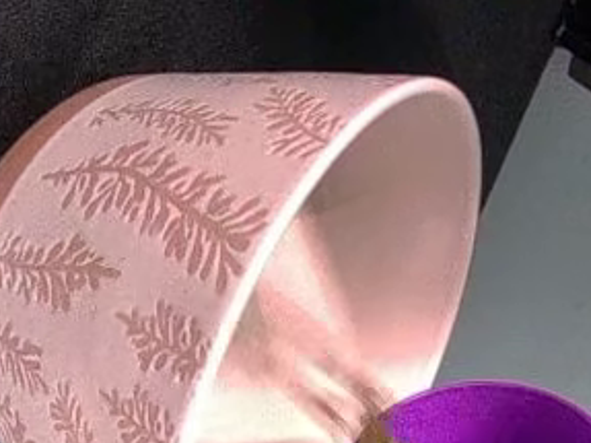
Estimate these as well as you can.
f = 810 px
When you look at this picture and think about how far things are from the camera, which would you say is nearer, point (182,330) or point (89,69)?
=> point (182,330)
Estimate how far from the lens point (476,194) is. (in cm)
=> 22
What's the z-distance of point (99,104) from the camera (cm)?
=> 19
